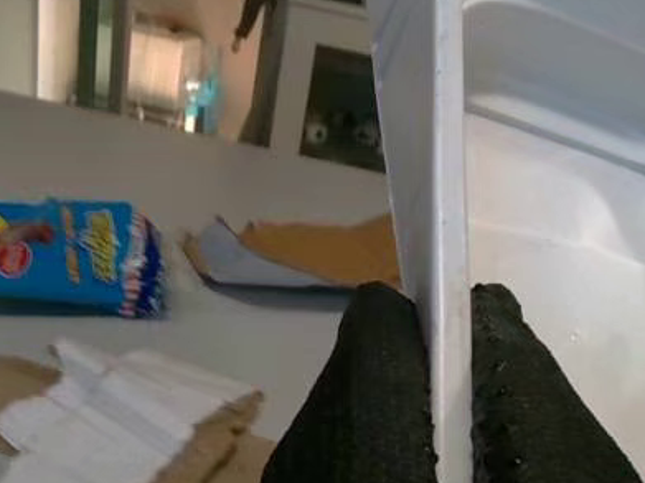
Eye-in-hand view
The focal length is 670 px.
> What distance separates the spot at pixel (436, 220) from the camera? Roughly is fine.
83 mm
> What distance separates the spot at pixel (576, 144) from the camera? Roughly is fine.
158 mm
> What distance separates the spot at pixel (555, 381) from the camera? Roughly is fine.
66 mm
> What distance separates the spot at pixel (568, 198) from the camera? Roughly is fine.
150 mm
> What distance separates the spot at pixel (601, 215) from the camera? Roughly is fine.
152 mm
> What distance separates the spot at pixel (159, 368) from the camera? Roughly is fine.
365 mm
